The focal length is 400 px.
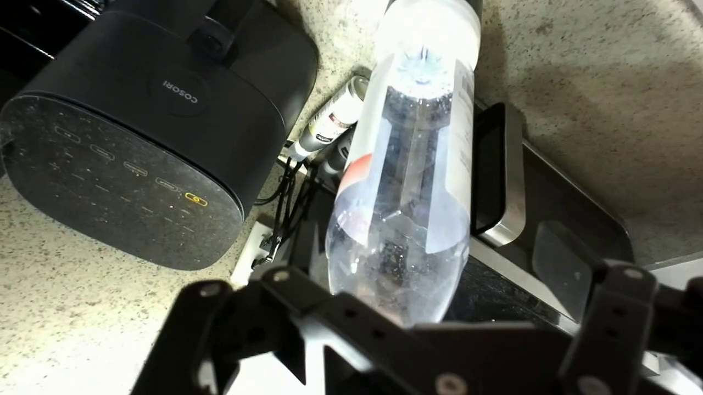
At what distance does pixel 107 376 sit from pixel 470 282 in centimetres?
46.7

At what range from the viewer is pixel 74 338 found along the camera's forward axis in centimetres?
50.8

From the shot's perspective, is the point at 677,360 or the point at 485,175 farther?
the point at 485,175

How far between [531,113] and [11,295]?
2.402 feet

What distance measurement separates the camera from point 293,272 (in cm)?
11.6

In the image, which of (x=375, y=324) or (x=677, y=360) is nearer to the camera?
(x=375, y=324)

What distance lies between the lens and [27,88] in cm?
36.7

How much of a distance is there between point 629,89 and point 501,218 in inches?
11.81

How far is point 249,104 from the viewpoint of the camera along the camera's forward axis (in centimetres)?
45.7

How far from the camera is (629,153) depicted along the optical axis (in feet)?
2.034

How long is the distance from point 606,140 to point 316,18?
0.467m

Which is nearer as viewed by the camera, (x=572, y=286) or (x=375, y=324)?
(x=375, y=324)

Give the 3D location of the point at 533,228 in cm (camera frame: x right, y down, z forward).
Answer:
(22.6, 3.8, 50.9)

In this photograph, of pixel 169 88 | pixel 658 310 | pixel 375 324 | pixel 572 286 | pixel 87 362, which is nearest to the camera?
pixel 375 324

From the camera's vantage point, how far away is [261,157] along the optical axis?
46.7 centimetres

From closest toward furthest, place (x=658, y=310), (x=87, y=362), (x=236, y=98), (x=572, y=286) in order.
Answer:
(x=658, y=310), (x=572, y=286), (x=236, y=98), (x=87, y=362)

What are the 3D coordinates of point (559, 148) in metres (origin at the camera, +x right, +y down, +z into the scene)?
(0.328, -0.079, 0.642)

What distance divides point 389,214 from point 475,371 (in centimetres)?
13.4

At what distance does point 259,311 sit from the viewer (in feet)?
0.367

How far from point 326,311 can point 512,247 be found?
0.416m

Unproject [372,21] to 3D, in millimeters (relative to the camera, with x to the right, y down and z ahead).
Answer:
(25, -238, 542)

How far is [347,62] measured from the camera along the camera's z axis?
59.8 centimetres

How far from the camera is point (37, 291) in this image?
504 mm
